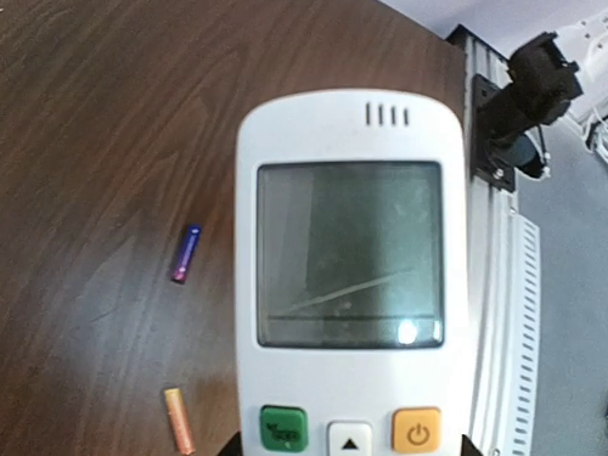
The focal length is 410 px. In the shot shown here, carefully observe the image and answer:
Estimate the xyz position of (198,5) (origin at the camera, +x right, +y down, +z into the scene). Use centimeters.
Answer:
(-12.1, -24.6, 40.2)

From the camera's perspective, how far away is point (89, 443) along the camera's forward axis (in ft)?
0.700

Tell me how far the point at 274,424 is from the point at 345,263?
1.33 inches

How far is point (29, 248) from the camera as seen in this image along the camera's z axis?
24.9 cm

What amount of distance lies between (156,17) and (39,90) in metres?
0.147

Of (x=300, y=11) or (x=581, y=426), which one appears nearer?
(x=581, y=426)

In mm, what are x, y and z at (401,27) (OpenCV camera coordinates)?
(135, -290, 529)

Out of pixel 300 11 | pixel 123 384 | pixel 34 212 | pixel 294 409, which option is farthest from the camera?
pixel 300 11

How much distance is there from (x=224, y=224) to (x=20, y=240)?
0.516 feet

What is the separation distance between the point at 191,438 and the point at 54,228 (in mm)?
174

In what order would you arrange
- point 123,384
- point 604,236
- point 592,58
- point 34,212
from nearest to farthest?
point 123,384 → point 34,212 → point 592,58 → point 604,236

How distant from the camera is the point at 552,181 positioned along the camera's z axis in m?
0.511

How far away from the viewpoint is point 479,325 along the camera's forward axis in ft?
1.173

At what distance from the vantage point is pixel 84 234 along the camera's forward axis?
0.879 feet

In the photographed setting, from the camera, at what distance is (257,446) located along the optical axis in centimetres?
7.2

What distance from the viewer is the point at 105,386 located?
0.764 ft

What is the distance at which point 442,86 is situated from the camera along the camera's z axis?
0.498m

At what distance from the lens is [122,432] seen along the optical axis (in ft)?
0.736

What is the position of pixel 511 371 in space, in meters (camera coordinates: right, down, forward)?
(0.200, 0.140, 0.347)

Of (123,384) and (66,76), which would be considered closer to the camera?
(123,384)

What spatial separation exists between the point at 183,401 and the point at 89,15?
1.227 feet

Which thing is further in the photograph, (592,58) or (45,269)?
(592,58)

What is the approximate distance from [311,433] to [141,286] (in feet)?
0.753
